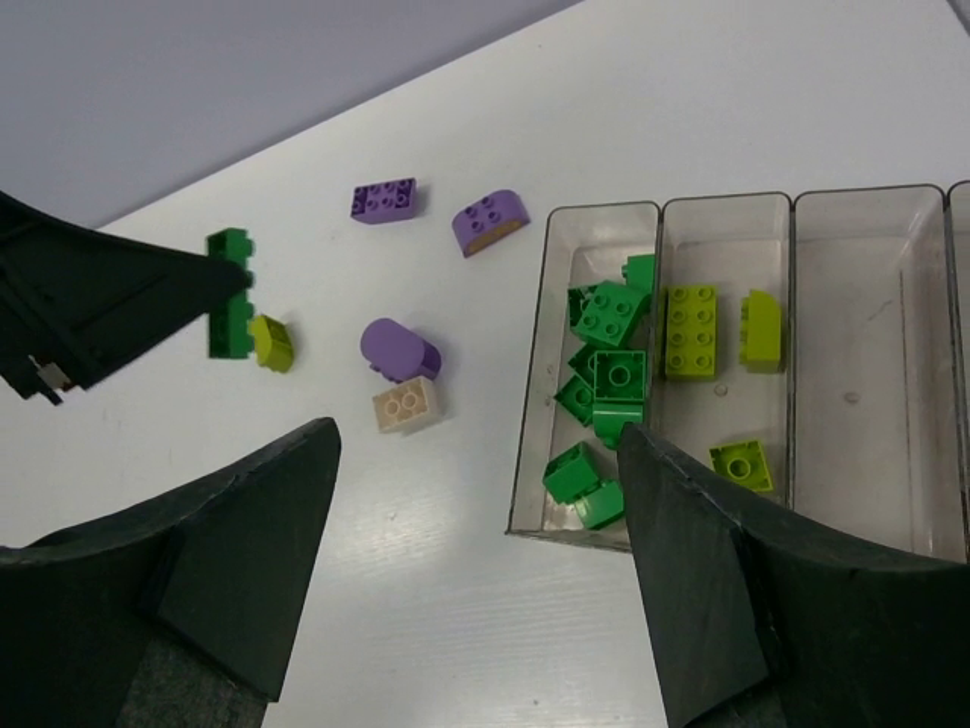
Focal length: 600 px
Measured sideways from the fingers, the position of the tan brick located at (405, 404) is 6.8 cm to the left.
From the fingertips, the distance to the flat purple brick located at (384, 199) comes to 42.7 cm.
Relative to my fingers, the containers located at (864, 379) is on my right.
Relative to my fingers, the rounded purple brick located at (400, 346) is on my left.
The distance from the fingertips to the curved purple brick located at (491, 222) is 36.0 cm.
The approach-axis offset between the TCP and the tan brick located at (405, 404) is 19.1 cm.
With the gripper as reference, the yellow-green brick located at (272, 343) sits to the left.
